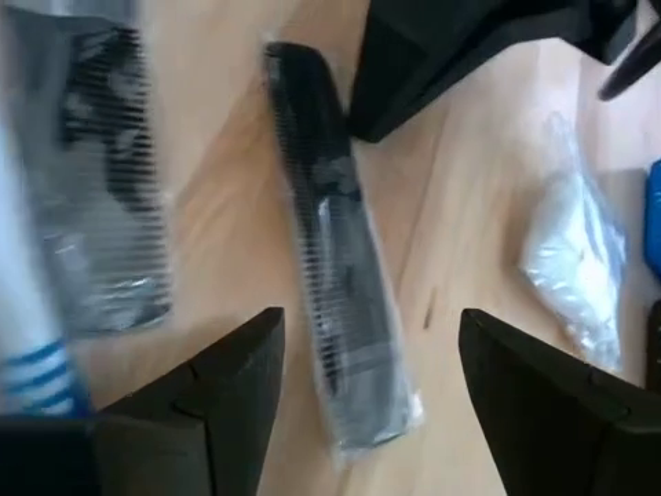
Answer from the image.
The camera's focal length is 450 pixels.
Distance from camera: which is greater, the spot at pixel (412, 204) or the spot at pixel (335, 360)? Return JSON.
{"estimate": "spot at pixel (412, 204)"}
How far apart, point to point, are the spot at pixel (353, 314) and the spot at pixel (335, 360) (inches)? Return JSON.
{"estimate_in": 0.6}
The spot at pixel (262, 81) and the spot at pixel (529, 250): which is further from the camera? Return JSON.
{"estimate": "spot at pixel (529, 250)"}
